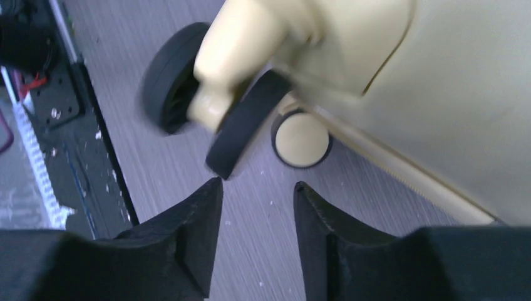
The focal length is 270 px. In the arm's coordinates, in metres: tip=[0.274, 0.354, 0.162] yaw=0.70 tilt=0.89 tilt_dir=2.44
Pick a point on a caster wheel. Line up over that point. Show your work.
Caster wheel: pixel (301, 138)
Going straight down, the gripper lands at: (287, 170)
Offset right in the image ≈ 0.019 m
Offset up in the image ≈ 0.031 m
Image right, in the arm's axes = (cos(yaw), sin(yaw)) = (cos(0.70), sin(0.70)) = (0.765, 0.644)
Image up, in the arm's axes = (-sin(yaw), cos(yaw)) = (-0.644, 0.765)
Move = offset right * image right + offset up * image up = 0.019 * (0.765, 0.644) + 0.031 * (-0.644, 0.765) = (-0.005, 0.036) m
Target = tip + move = (0.274, 0.354) + (-0.005, 0.036) = (0.269, 0.390) m
Distance to move = sqrt((-0.005)^2 + 0.036^2) = 0.036 m
Lined up before the move (within 0.02 m)? 0.036 >= 0.02, so no
